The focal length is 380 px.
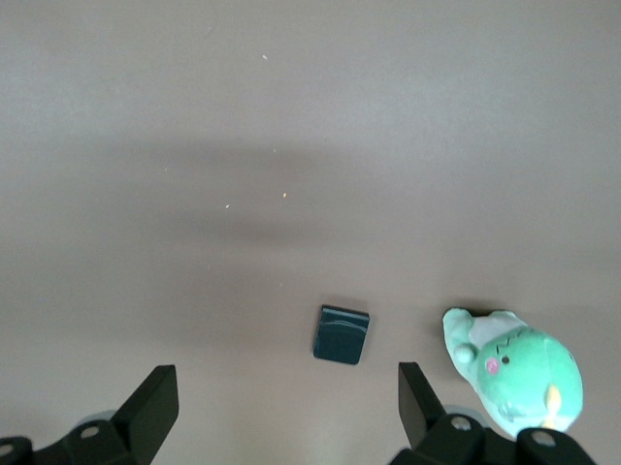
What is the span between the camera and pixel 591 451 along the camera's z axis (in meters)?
0.60

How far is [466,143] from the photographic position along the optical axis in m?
0.49

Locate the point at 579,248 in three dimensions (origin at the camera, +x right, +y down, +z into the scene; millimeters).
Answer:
(369, 20, 514)

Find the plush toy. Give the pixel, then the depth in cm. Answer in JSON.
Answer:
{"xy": [519, 373], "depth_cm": 38.8}

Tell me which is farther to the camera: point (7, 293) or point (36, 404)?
point (36, 404)

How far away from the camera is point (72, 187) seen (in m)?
0.54

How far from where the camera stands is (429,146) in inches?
19.41

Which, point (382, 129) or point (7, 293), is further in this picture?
point (7, 293)

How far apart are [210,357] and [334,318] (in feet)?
0.70

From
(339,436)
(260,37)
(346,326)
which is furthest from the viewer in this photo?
(339,436)

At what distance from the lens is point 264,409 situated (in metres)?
0.62

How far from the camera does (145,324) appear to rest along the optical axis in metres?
0.59

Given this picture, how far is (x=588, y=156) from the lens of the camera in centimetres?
48.3

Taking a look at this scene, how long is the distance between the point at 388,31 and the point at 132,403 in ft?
1.58

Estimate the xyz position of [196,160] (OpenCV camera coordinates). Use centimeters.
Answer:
(-16.0, -10.2, 51.7)

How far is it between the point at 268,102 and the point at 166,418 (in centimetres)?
42.7

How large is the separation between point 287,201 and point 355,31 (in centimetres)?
23.3

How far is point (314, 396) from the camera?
1.981ft
